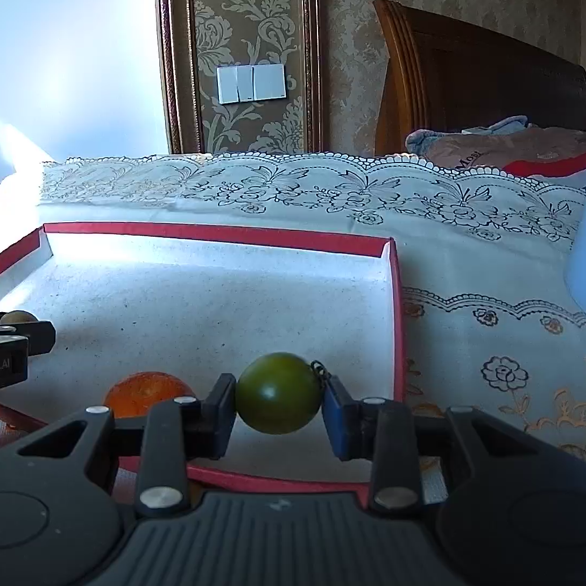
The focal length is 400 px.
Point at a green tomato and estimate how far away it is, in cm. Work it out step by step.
Pixel: (277, 392)
Opposite edges: (279, 352), (279, 434)
Size in the image = 434 - 352 = 82 px
Real size: about 2.8 cm
Distance = focal length * real size / size in the image = 400 * 2.8 / 82 = 13.7 cm
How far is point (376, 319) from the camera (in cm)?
24.6
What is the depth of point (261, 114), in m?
0.912
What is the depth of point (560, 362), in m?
0.202
